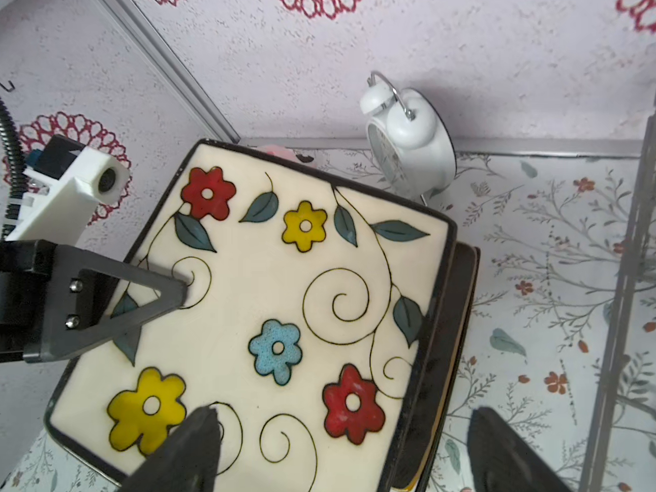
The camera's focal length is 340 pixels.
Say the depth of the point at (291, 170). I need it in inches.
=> It's about 10.0 inches away.
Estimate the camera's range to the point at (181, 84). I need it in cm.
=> 66.5 centimeters.
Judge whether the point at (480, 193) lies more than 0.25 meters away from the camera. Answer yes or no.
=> Yes
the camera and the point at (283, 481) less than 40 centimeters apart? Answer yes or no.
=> Yes
